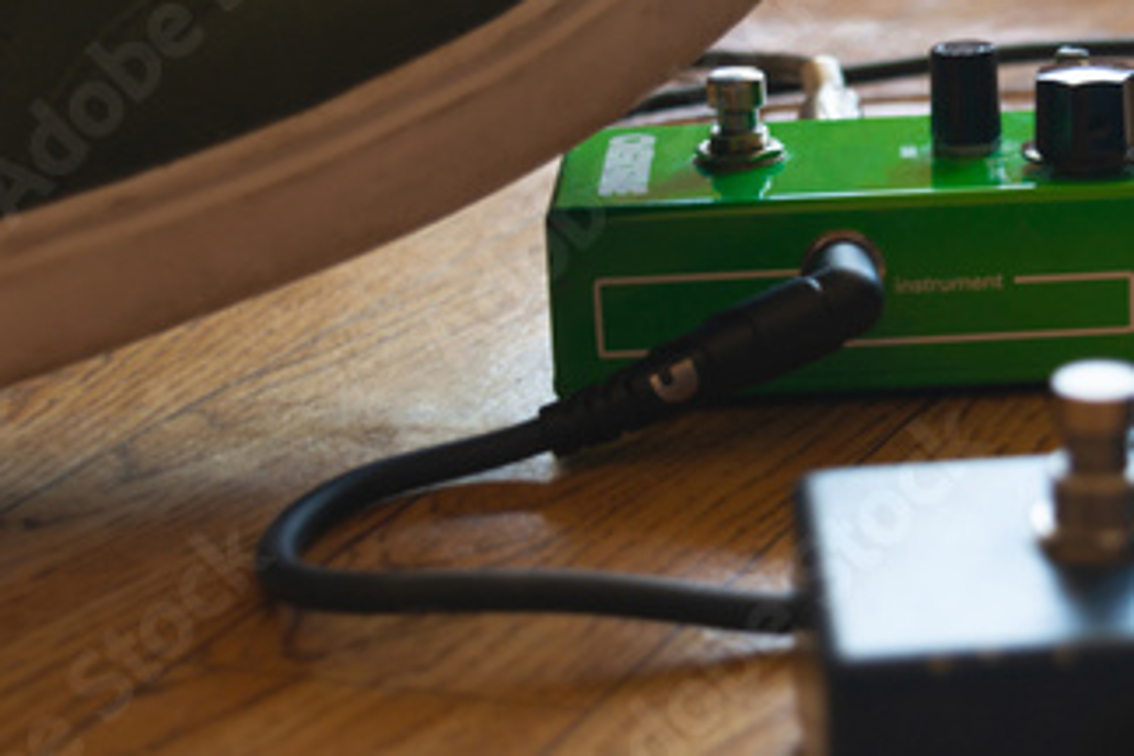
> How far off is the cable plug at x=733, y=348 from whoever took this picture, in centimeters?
45.0 cm, roughly.
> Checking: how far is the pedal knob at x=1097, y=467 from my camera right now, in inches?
That's 14.5 in.
